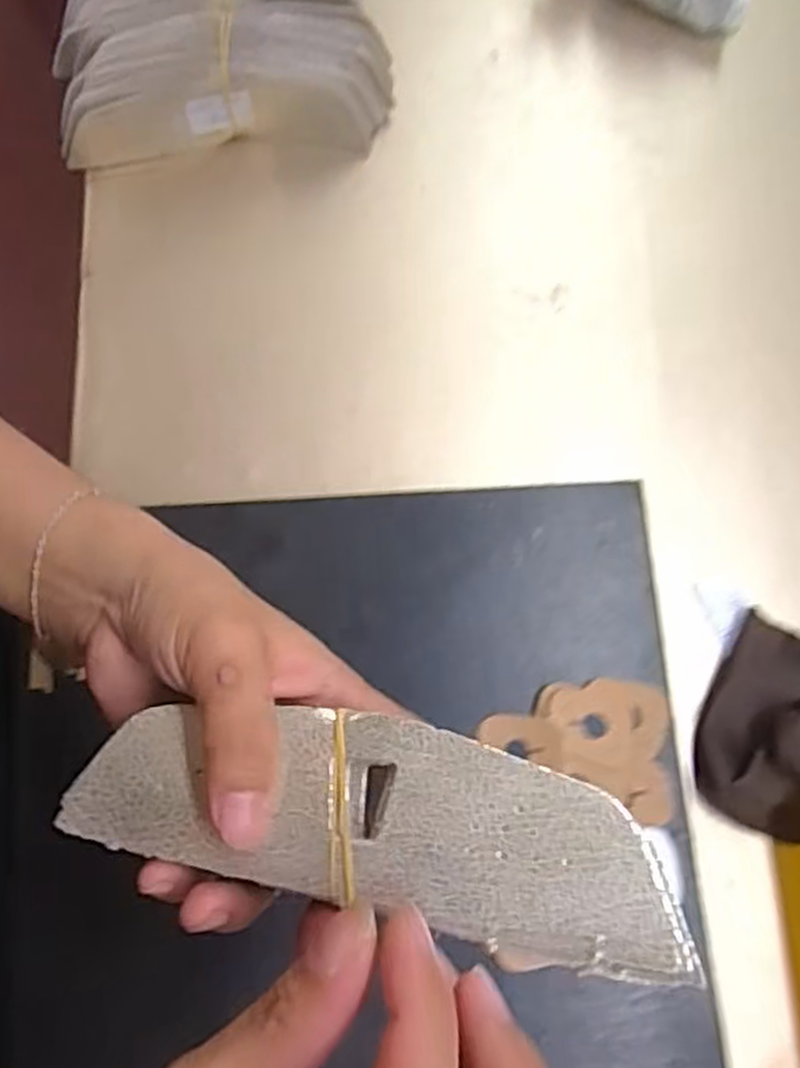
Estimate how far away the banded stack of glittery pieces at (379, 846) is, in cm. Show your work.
Opposite edges: (68, 788), (703, 973)
Real size ≈ 18.5 cm
Size in the image = √((703 − 68)² + (973 − 788)²) = 661 px
Focal length ≈ 810 px
Distance from the camera = focal length × real size / size in the image = 810 × 18.5 / 661 = 22.7 cm
